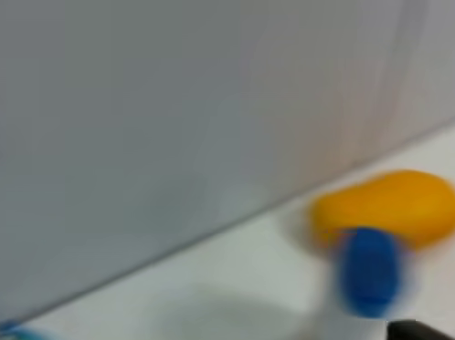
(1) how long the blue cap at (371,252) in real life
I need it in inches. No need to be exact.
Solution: Roughly 2in.
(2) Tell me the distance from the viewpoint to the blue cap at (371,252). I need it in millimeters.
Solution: Roughly 306mm.
